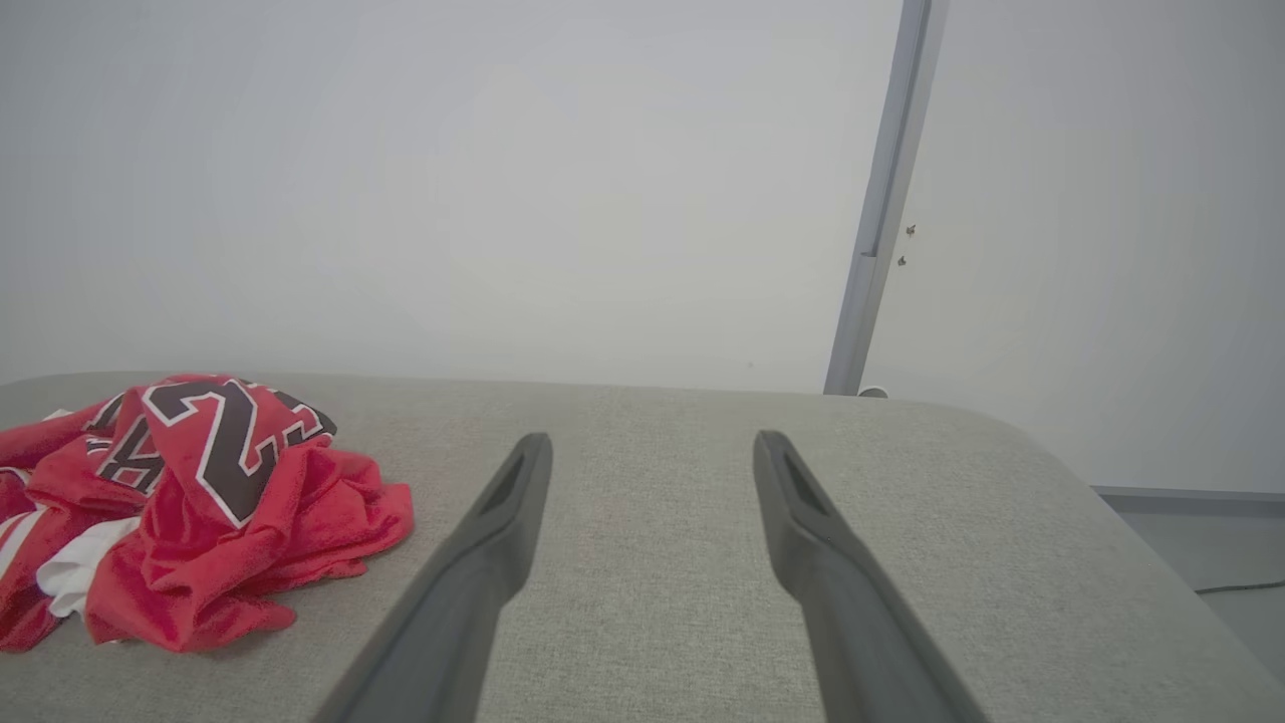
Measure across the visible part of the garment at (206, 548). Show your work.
True span: about 12.8 cm
Edges: (206, 376), (206, 648)
Span in pixels = 648 - 376 = 272 px
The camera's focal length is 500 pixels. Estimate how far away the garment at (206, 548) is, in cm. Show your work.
Distance from the camera = focal length * true span / span in pixels = 500 * 12.8 / 272 = 23.5 cm
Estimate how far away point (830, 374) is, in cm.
66.6
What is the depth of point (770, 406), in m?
0.440
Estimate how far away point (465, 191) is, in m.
0.559
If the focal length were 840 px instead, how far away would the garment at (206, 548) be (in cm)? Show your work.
Distance from the camera = focal length * true span / span in pixels = 840 * 12.8 / 272 = 39.5 cm
